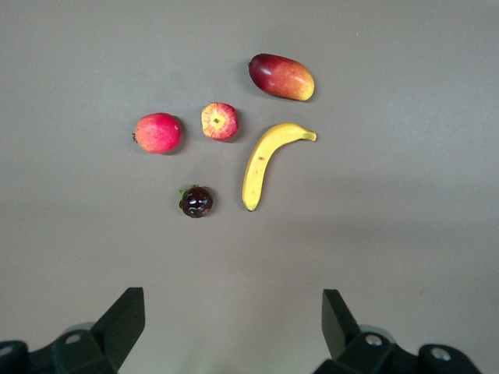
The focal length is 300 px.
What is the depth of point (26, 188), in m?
0.626
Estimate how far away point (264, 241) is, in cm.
62.7
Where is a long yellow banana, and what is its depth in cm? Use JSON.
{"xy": [281, 134], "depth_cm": 55.2}
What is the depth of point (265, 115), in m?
0.582
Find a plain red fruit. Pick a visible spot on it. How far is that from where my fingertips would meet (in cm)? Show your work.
Where the fingertips would meet: at (233, 304), depth ≈ 16.4 cm
Plain red fruit: at (157, 134), depth ≈ 52.9 cm
Ahead = object depth - fingertip depth = 52.9 - 16.4 = 36.5 cm
Right of the fingertips ≈ -15.6 cm
Down from the fingertips ≈ -16.0 cm
Straight-line distance = √(ahead² + right² + down²) = √(36.5² + (-15.6)² + (-16.0)²) = 42.8 cm
